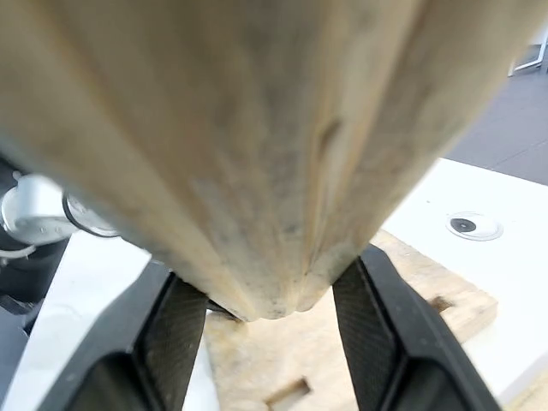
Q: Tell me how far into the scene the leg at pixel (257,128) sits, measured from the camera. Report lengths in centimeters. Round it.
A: 4 cm
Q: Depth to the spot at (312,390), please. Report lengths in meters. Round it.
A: 0.20 m
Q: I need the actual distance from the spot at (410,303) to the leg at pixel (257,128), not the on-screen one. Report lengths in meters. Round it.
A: 0.05 m
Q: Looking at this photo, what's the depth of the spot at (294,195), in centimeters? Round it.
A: 5 cm
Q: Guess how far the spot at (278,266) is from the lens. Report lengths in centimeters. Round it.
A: 7 cm
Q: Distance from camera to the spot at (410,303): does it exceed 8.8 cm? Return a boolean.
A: False
